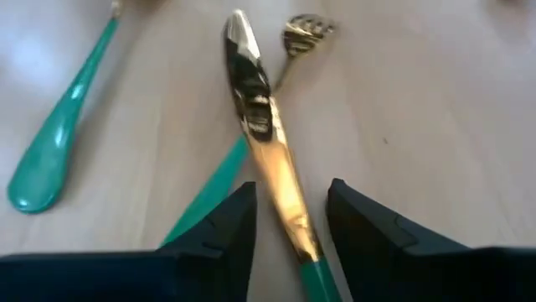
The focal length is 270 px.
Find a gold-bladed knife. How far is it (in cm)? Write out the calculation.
Pixel: (266, 155)
Edge pixels: (257, 165), (290, 154)
Apparent size = sqrt((290 - 257)^2 + (165 - 154)^2) = 35 px
Physical size ≈ 1.4 cm
Depth = focal length * physical size / apparent size = 270 * 1.4 / 35 = 10.8 cm
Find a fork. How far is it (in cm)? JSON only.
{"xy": [297, 38], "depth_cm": 12.9}
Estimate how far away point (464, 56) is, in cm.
12.9
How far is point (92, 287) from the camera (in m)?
0.036
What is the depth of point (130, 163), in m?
0.126
